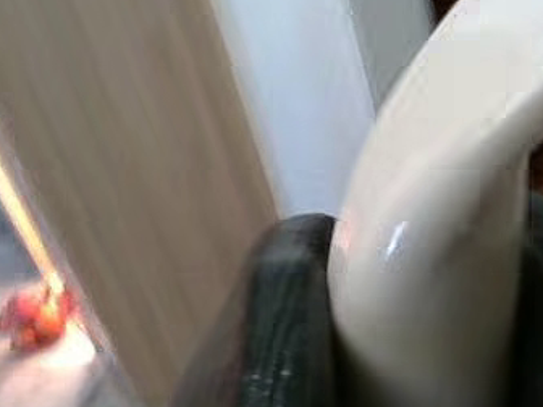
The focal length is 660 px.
the spot at pixel 377,288 range from camera ... 2.4 inches
the spot at pixel 396,354 depth (from camera) ... 2.5 inches
the spot at pixel 351,372 depth estimate ... 2.7 inches
